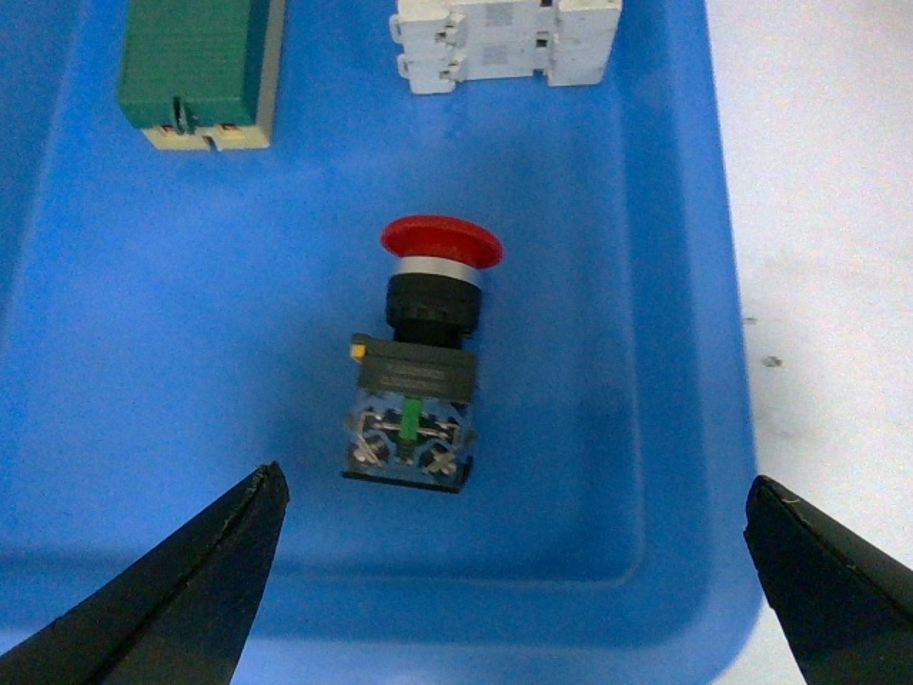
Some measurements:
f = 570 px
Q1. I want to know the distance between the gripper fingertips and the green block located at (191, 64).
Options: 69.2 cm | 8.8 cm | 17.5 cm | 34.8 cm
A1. 17.5 cm

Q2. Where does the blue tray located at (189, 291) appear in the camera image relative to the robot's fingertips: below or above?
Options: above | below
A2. above

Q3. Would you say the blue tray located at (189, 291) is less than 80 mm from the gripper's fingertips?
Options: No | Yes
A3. No

